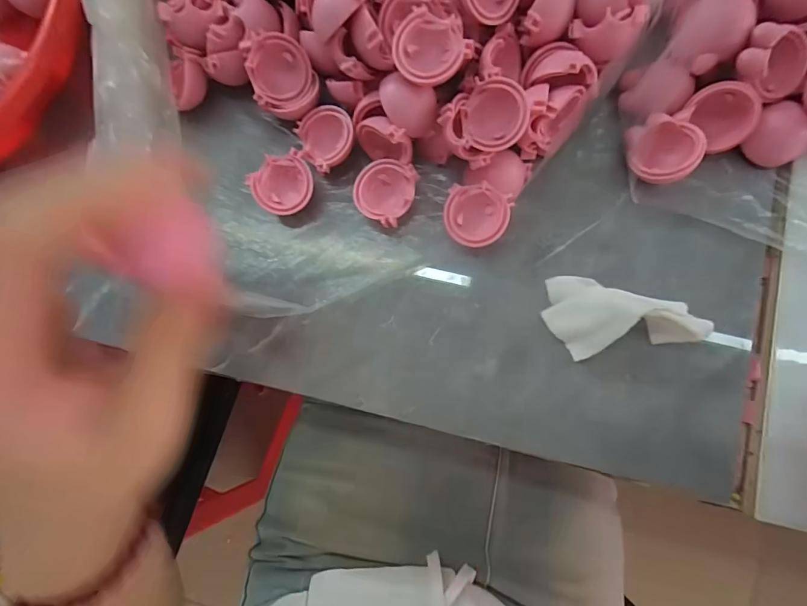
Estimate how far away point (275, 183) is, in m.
0.197
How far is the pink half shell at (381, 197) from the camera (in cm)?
20.1
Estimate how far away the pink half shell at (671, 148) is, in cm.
19.2
